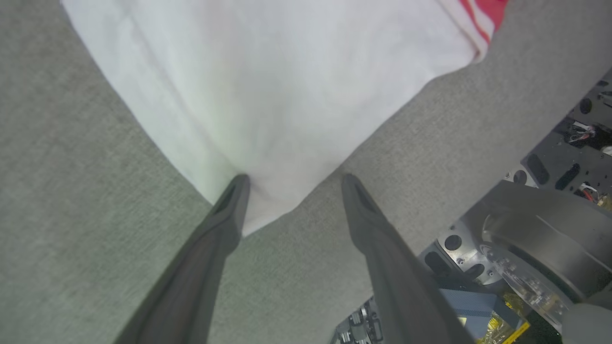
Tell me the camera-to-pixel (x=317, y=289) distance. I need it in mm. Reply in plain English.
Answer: Estimated at 122 millimetres.
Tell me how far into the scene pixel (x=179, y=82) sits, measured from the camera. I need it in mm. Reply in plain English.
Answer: Around 85 millimetres.
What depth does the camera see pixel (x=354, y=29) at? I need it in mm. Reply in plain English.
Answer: Roughly 87 millimetres from the viewpoint.
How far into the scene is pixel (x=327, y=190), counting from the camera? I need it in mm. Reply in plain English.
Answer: 107 millimetres from the camera.
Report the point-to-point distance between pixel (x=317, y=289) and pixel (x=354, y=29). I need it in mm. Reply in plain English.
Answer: ~123 millimetres
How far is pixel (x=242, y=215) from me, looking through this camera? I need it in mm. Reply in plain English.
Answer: It's roughly 91 millimetres from the lens.
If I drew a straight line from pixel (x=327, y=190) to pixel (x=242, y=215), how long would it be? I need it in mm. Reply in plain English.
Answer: It's about 39 millimetres.
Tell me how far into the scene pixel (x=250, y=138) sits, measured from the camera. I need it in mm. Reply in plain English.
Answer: About 95 millimetres.
